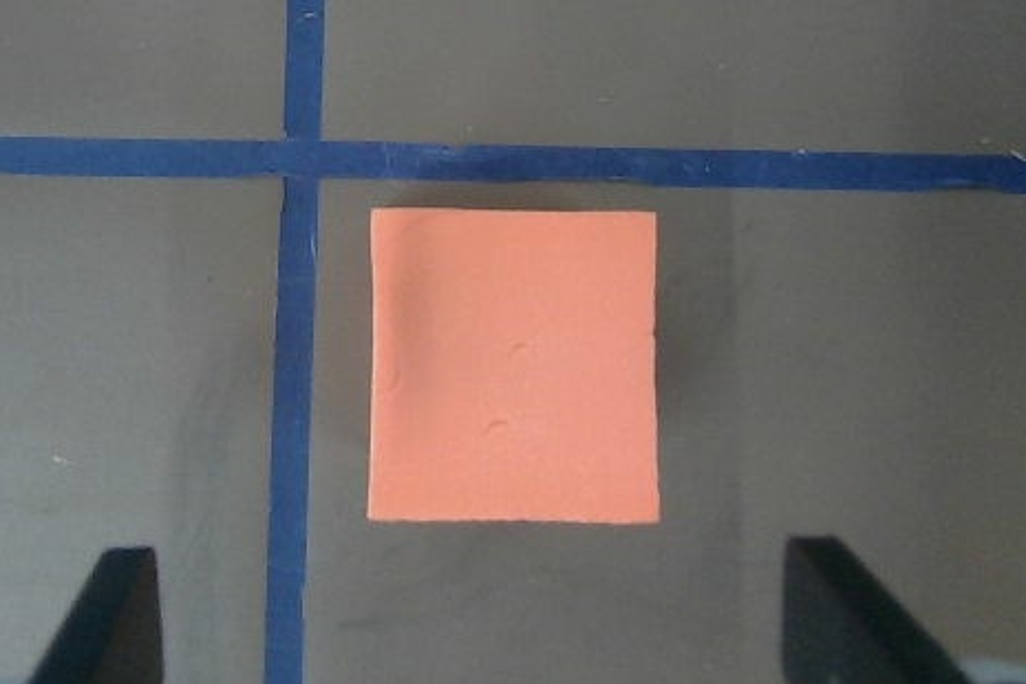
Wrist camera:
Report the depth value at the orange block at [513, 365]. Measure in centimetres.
20.5cm.
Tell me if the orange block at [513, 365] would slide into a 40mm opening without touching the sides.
No.
